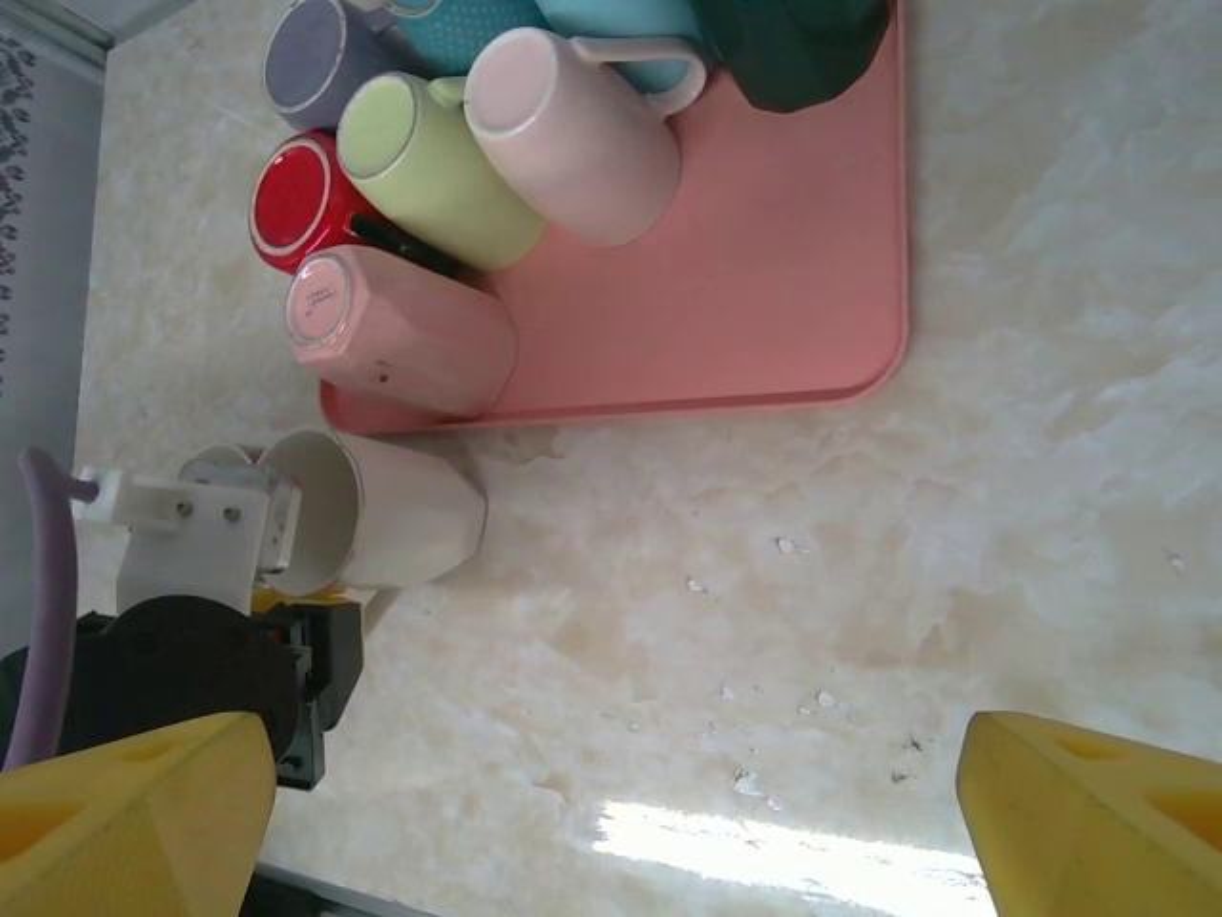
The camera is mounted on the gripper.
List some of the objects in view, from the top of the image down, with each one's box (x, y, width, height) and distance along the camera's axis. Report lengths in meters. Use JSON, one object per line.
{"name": "dark green mug", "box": [693, 0, 197, 113], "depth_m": 0.342}
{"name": "purple mug", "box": [262, 0, 150, 132], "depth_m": 0.431}
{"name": "pink tray", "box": [321, 4, 588, 430], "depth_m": 0.376}
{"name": "pink mug", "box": [464, 29, 242, 217], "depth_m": 0.357}
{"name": "light green mug", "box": [338, 73, 208, 198], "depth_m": 0.365}
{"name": "red mug", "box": [248, 132, 212, 143], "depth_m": 0.425}
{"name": "pink mug", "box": [284, 246, 233, 172], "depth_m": 0.368}

